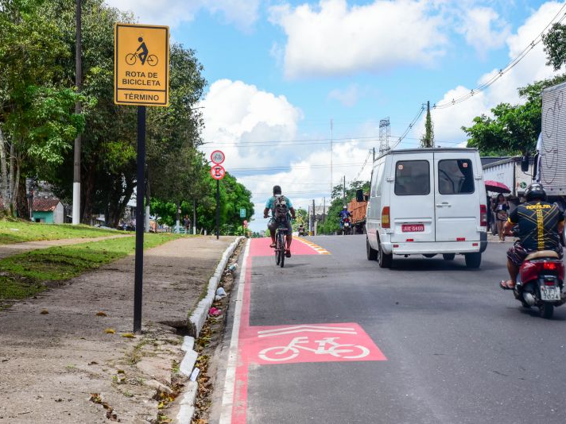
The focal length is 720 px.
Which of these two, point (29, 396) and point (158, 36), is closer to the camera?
point (29, 396)

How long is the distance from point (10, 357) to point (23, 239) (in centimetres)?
1579

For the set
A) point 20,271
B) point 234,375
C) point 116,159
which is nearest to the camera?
point 234,375

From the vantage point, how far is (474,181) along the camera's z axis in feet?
48.0

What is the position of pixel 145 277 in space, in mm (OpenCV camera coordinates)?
(-2543, 1217, 13336)

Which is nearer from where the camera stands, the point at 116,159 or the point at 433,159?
the point at 433,159

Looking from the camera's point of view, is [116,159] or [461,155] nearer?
[461,155]

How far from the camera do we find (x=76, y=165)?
31315 millimetres

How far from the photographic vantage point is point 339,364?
678cm

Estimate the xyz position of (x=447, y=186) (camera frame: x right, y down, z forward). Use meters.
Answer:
(3.38, -0.53, 14.69)

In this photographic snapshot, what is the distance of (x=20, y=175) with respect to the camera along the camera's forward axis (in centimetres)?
3251

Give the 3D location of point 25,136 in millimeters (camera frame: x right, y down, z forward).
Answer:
(-10039, -2933, 28106)

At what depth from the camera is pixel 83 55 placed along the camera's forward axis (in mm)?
33616

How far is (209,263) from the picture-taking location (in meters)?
16.7

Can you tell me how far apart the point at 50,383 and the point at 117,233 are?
25.8m

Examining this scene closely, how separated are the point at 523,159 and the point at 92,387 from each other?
2041cm

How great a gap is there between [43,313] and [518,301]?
6.57m

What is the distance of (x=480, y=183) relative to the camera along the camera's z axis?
14629 mm

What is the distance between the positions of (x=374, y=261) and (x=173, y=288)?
262 inches

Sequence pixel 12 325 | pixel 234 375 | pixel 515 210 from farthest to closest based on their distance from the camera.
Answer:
pixel 515 210 → pixel 12 325 → pixel 234 375

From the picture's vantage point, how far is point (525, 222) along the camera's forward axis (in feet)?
30.4

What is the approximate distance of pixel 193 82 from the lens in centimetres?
4086

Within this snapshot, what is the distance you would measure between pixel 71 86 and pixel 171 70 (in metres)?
6.26
